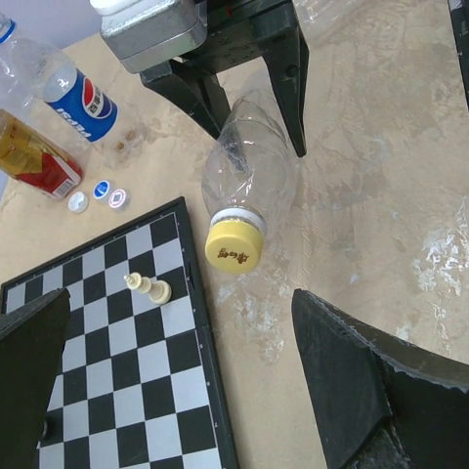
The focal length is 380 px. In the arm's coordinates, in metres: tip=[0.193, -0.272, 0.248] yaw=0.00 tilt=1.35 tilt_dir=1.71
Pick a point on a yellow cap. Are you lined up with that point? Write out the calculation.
Yellow cap: at (234, 243)
Spot straight below the gripper: (324, 372)
Gap right in the image ≈ 0.007 m, after correcting for the viewing angle (in raw pixels, the point is left of the landing spot)
Gap up in the image ≈ 0.040 m
Image right, in the arm's axes = (cos(yaw), sin(yaw)) = (cos(0.00), sin(0.00)) = (1.000, 0.000)
Image up, in the arm's axes = (-sin(yaw), cos(yaw)) = (0.000, 1.000)
Move = gap right · image right + gap up · image up = 0.007 · (1.000, 0.000) + 0.040 · (0.000, 1.000) = (0.007, 0.040) m
Goal = tip + move = (0.193, -0.272) + (0.007, 0.040) = (0.200, -0.232) m
Length of the move = √(0.007² + 0.040²) = 0.041 m
Lined up (within 0.02 m)? 0.041 ≥ 0.02, so no
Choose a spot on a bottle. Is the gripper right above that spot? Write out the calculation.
Bottle: at (249, 173)
Spot straight below the gripper: (324, 372)
Gap right in the image ≈ 0.016 m, after correcting for the viewing angle (in raw pixels, the point is left of the landing spot)
Gap up in the image ≈ 0.083 m
Image right, in the arm's axes = (cos(yaw), sin(yaw)) = (cos(0.00), sin(0.00)) = (1.000, 0.000)
Image up, in the arm's axes = (-sin(yaw), cos(yaw)) = (0.000, 1.000)
Move = gap right · image right + gap up · image up = 0.016 · (1.000, 0.000) + 0.083 · (0.000, 1.000) = (0.016, 0.083) m
Goal = tip + move = (0.193, -0.272) + (0.016, 0.083) = (0.209, -0.189) m
Length of the move = √(0.016² + 0.083²) = 0.085 m
Lined up (within 0.02 m)? 0.085 ≥ 0.02, so no
